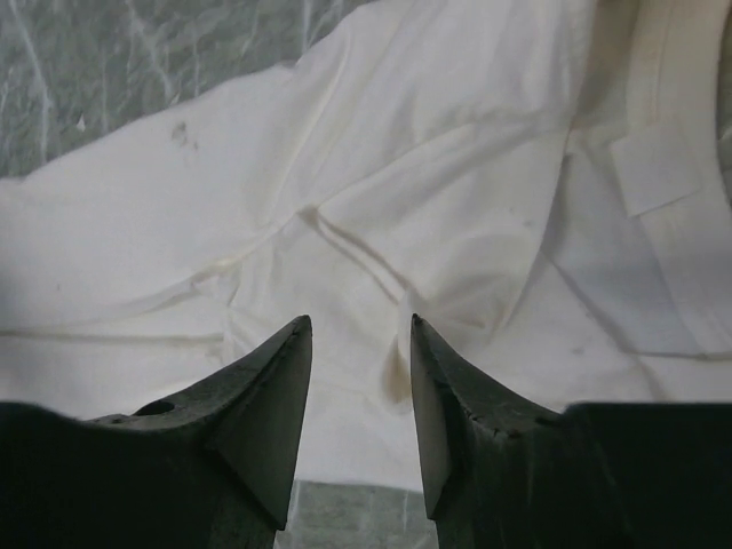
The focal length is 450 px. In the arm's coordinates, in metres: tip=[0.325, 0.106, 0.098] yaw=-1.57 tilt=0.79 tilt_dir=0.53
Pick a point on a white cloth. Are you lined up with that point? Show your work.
White cloth: pixel (367, 185)
Going straight down, the gripper lands at: (445, 276)
Offset right in the picture ≈ -0.042 m
Offset up in the picture ≈ 0.044 m
Picture right, in the arm's axes = (cos(yaw), sin(yaw)) = (cos(-1.57), sin(-1.57)) = (0.001, -1.000)
Picture up, in the arm's axes = (-sin(yaw), cos(yaw)) = (1.000, 0.001)
Move = offset right × picture right + offset up × picture up = -0.042 × (0.001, -1.000) + 0.044 × (1.000, 0.001) = (0.044, 0.042) m
New position = tip + move = (0.325, 0.106) + (0.044, 0.042) = (0.369, 0.148) m
Length of the move = √(0.044² + 0.042²) = 0.061 m
Lined up (within 0.02 m)? 0.061 ≥ 0.02, so no
